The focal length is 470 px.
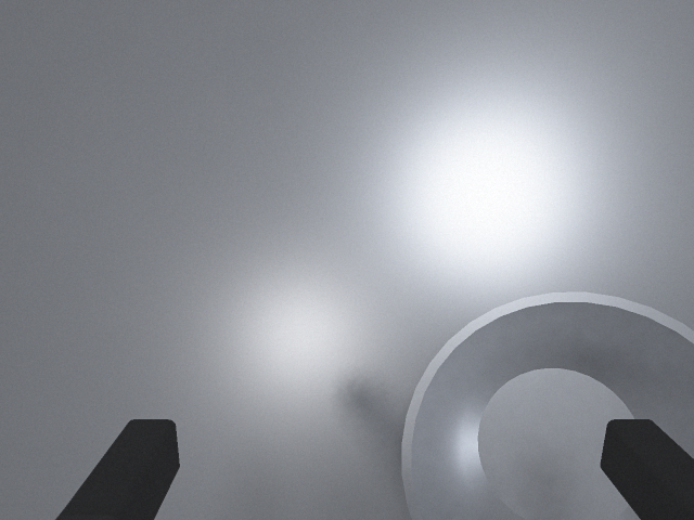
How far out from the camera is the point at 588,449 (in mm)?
158

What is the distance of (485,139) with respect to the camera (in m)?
0.184

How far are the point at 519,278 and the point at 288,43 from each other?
14.1 centimetres

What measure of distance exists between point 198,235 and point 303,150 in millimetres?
58

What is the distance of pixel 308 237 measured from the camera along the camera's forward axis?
19.3 centimetres

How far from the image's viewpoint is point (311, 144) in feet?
0.652

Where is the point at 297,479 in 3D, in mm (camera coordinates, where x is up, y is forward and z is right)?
(-84, 179, -19)

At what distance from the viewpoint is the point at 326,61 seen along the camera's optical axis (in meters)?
0.203

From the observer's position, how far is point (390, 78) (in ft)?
0.643

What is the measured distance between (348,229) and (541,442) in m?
0.104

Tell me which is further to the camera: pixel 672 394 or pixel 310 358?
pixel 310 358

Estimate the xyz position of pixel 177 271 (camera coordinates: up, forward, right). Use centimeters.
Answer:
(-0.5, 20.2, -7.3)

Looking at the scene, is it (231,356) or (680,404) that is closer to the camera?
(680,404)

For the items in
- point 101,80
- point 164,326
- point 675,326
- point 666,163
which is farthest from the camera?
point 101,80

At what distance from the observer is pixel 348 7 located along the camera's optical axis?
0.205 metres

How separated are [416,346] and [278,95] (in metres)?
0.122

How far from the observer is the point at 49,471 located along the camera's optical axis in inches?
7.89
